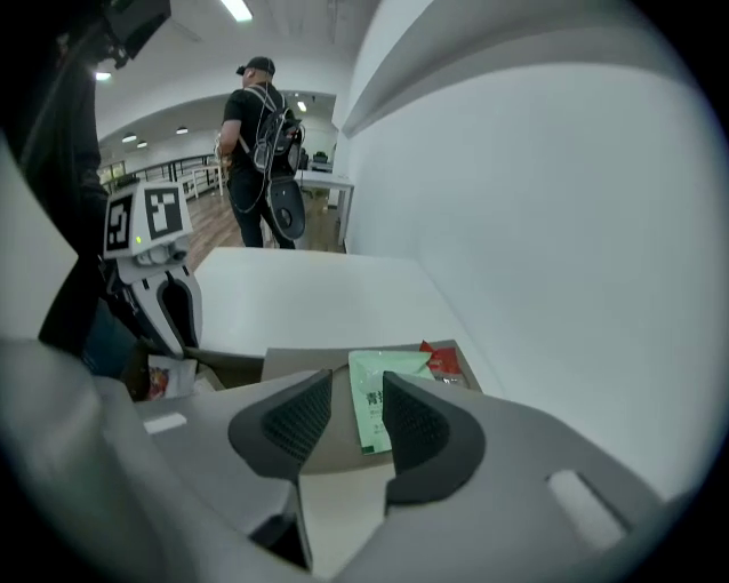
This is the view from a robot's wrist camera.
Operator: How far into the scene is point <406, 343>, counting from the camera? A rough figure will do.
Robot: 12 inches
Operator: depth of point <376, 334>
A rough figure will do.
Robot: 12 inches
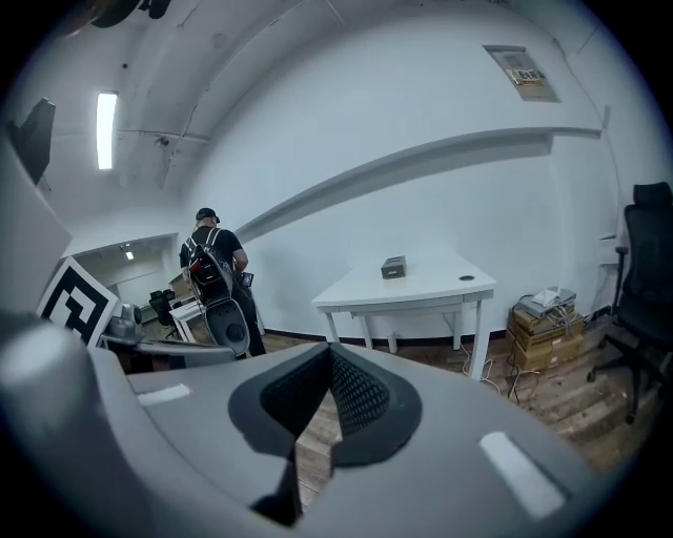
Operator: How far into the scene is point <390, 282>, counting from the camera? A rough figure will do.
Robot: 32 inches
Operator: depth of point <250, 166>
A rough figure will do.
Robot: 57 inches
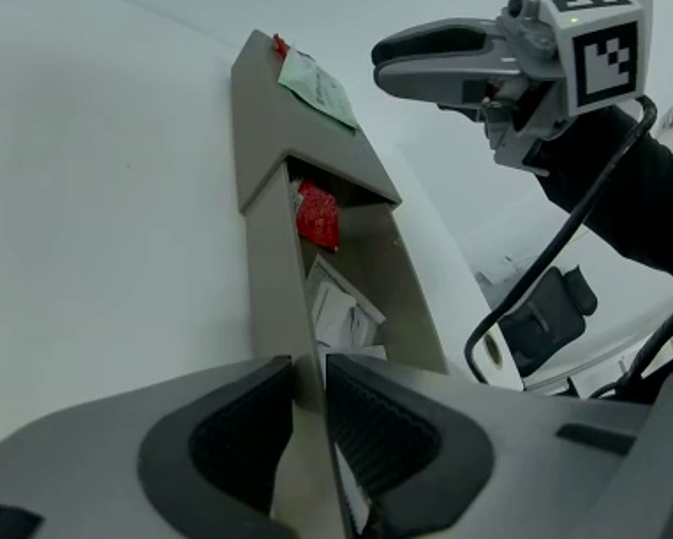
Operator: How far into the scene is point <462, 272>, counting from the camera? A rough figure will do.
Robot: 19 inches
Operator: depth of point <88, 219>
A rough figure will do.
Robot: 4 inches
